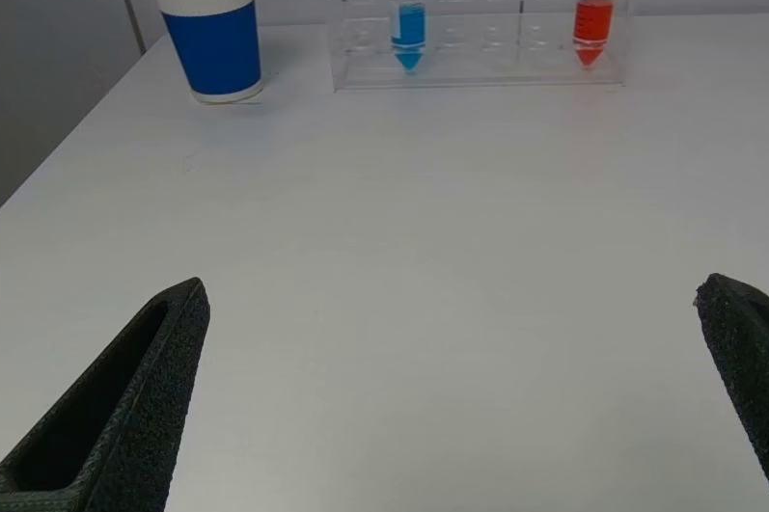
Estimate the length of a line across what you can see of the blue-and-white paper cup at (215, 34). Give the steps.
Physical size ≈ 6.3 cm
Edges: (172, 38), (257, 31)
Apparent size = √((257 − 172)² + (38 − 31)²) = 85 px
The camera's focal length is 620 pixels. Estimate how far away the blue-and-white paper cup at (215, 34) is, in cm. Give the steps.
Distance from the camera = focal length × physical size ÷ apparent size = 620 × 6.3 ÷ 85 = 46.0 cm
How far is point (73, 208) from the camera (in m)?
0.395
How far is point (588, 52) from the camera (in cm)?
49.3
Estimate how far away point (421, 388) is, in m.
0.274
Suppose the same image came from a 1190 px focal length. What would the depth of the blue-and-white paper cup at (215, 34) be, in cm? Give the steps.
Distance from the camera = focal length × physical size ÷ apparent size = 1190 × 6.3 ÷ 85 = 88.2 cm
